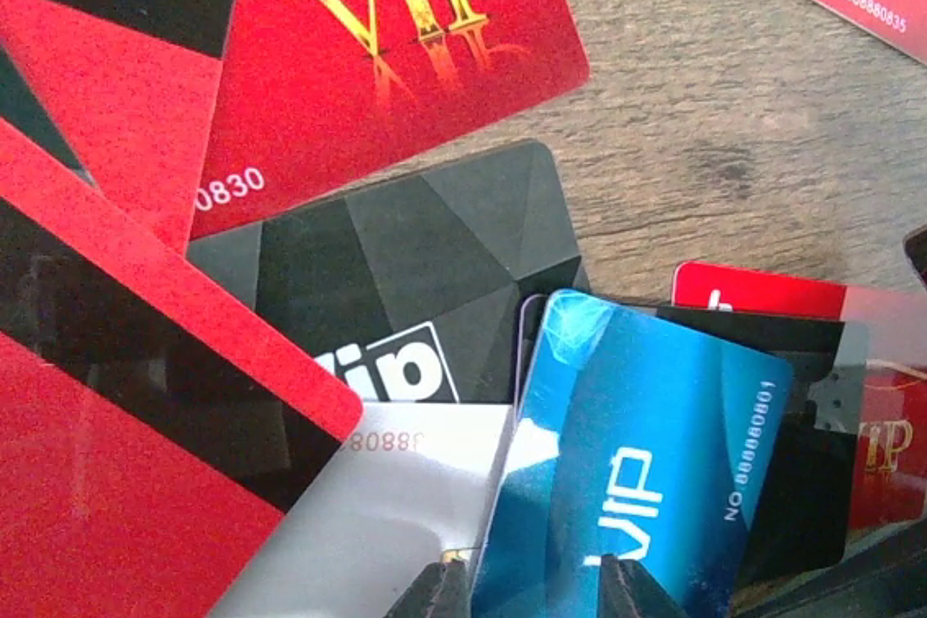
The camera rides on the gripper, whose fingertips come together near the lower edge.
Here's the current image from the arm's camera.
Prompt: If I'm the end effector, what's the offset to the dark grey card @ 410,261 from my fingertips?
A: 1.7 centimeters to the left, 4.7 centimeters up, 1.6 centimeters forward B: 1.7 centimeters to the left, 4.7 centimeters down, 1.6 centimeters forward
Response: A

